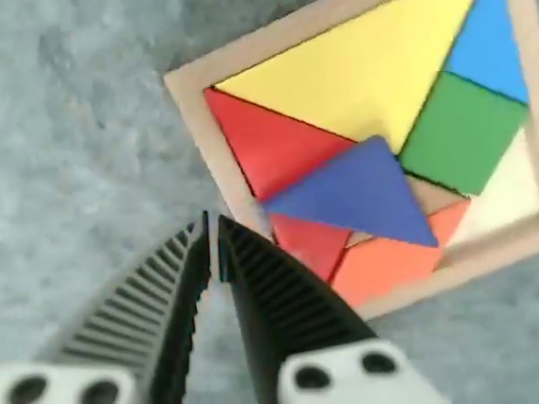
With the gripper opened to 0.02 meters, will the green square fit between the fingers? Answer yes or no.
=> no
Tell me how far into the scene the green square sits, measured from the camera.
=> about 0.154 meters
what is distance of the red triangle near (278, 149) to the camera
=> about 0.155 meters
